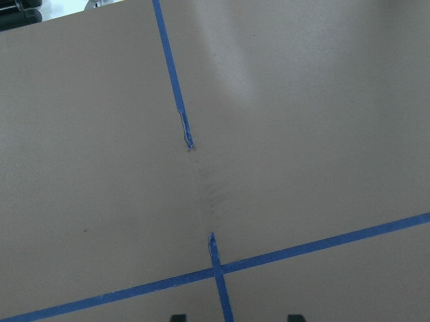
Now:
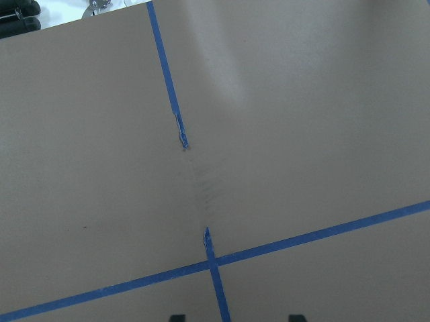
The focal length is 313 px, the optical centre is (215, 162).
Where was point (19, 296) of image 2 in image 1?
[16, 301]
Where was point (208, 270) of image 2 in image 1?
[213, 278]
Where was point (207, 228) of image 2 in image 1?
[212, 233]
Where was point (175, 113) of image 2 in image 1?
[180, 111]
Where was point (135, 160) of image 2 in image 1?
[138, 161]
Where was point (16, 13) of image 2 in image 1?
[16, 5]
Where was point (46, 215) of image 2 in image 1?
[45, 216]
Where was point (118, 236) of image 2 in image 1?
[120, 240]
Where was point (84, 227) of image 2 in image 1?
[85, 230]
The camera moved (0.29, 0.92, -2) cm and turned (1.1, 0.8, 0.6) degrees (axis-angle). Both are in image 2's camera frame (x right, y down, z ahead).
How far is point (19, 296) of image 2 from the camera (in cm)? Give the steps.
In image 1: (16, 301)
Lens distortion: small
Without the rotation = (16, 301) rotated by (-1.1, -0.8, -0.6) degrees = (10, 312)
Shift in y = 312 − 296 = 16 px
Pixels from centre = 312 − 162 = 150 px
Depth = (focal length × move down − pixels from centre × move ahead) / shift = (313 × 0.92 − 150 × (-2)) / 16 = (287.96 − (-300)) / 16 = 587.96 / 16 = 36.7 cm
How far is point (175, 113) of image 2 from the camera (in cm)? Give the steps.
In image 1: (180, 111)
Lens distortion: small
Without the rotation = (180, 111) rotated by (-1.1, -0.8, -0.6) degrees = (175, 117)
Shift in y = 117 − 113 = 4 px, too small to triangulate
Estimated depth ≈ 43.0 cm
